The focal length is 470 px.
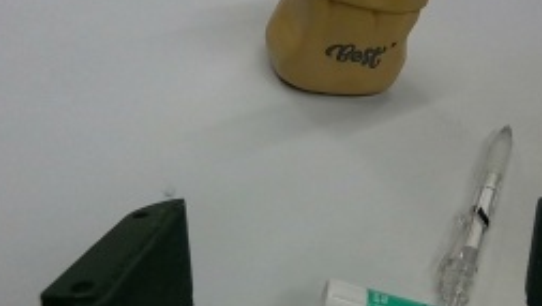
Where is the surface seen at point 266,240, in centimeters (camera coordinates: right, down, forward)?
(-0.2, 3.8, 19.9)

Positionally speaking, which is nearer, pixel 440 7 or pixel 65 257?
pixel 65 257

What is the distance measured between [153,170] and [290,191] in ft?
0.208

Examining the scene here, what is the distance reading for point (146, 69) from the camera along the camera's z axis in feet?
0.893

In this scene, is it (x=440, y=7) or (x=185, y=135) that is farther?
(x=440, y=7)

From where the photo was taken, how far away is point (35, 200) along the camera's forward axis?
199 mm

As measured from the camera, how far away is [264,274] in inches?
7.36

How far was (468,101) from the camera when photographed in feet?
0.989

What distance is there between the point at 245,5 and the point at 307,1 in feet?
0.350

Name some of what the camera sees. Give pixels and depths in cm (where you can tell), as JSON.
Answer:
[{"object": "tan paper-bag cup", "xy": [356, 9], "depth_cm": 23.7}, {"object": "clear pen", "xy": [478, 217]}]

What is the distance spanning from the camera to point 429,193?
0.234 metres

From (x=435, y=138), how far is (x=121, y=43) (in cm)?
19.1

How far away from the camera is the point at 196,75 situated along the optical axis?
0.275m

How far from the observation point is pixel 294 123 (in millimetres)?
258

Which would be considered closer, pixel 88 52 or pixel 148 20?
pixel 88 52

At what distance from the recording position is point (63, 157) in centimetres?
21.7

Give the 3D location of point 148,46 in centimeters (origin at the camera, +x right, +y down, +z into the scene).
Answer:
(-7.0, -6.2, 28.8)

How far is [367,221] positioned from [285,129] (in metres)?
0.070
